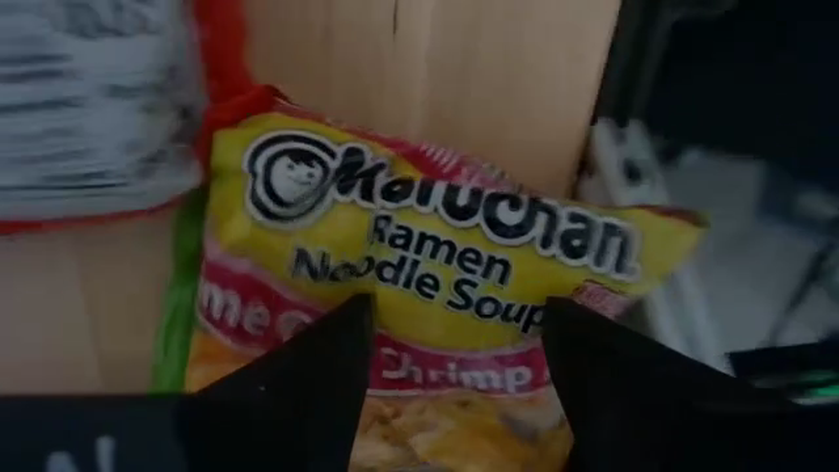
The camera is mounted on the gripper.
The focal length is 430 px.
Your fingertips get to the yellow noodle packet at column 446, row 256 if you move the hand 0.2 inches to the left, 0.7 inches up and 0.2 inches back.
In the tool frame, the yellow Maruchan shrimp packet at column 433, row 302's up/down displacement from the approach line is 0.2 inches up.
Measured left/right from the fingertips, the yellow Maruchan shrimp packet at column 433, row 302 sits 0.3 inches to the left.
